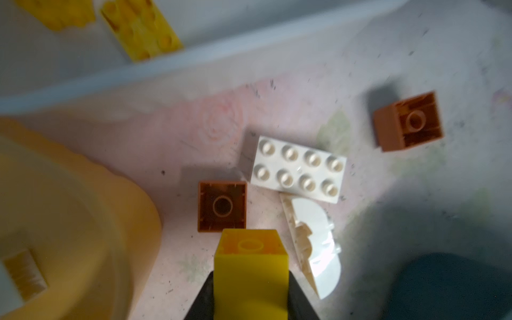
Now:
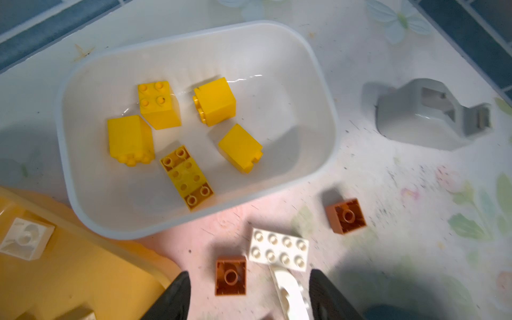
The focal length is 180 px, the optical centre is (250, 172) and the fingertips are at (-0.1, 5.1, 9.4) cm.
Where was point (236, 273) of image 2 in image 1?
[231, 201]
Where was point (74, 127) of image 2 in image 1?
out of view
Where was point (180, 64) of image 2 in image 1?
out of view
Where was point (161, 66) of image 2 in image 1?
out of view
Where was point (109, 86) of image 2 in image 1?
out of view
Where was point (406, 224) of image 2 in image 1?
[491, 145]
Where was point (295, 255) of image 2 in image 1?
[323, 179]
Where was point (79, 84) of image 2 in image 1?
out of view
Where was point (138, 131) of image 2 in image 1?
out of view
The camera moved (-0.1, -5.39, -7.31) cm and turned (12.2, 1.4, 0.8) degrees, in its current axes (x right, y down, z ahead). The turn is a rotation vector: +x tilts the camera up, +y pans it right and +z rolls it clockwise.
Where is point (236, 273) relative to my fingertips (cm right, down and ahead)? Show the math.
In image 1: (231, 201)
Lens distortion: small, but non-square pixels can throw off triangulation
Depth by eye ≈ 18.7 cm
Right of the camera ≈ -1.4 cm
Down from the camera ≈ 9.7 cm
Offset = (right, down, depth) − fingertips = (-1.4, 9.7, 18.7) − (-0.1, 5.1, 9.4) = (-1.3, 4.6, 9.3) cm
Between the fingers? no
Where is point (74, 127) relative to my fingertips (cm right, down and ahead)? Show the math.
In image 1: out of view, so can't triangulate
Depth by eye ≈ 16.1 cm
Right of the camera ≈ -15.7 cm
Down from the camera ≈ -3.8 cm
Offset = (right, down, depth) − fingertips = (-15.7, -3.8, 16.1) − (-0.1, 5.1, 9.4) = (-15.6, -8.9, 6.7) cm
Between the fingers? no
